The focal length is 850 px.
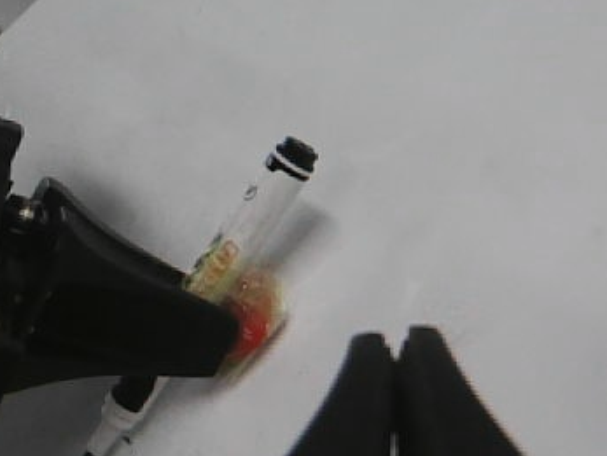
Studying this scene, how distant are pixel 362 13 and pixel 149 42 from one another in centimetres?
11.6

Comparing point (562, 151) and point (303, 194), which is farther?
point (303, 194)

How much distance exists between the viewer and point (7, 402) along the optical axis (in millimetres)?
362

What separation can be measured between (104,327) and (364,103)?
0.125 meters

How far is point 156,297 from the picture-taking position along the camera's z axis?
0.275m

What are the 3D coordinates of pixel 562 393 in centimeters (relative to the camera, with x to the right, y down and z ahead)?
(7.5, 4.8, 24.5)

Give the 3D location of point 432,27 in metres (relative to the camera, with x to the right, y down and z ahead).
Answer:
(0.049, -0.077, 0.321)

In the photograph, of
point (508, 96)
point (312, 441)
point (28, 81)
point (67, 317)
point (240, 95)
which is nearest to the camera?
point (312, 441)

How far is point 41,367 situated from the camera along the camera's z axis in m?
0.274

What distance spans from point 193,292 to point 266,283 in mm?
27

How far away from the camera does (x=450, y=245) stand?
0.282m

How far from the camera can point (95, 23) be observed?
43.7cm

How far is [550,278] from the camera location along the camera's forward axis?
25.9 cm

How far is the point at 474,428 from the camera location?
0.283 feet

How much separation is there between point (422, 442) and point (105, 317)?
0.655 feet

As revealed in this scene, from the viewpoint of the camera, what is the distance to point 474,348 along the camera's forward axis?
264 millimetres

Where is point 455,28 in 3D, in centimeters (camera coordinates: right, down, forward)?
(5.7, -7.5, 31.5)

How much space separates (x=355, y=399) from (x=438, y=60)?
0.784ft

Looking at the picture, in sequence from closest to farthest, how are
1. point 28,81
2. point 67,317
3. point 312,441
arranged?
point 312,441
point 67,317
point 28,81

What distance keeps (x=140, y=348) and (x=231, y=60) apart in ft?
0.479

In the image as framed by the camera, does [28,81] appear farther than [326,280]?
Yes

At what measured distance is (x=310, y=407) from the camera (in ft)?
0.946

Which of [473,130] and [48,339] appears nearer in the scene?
[48,339]
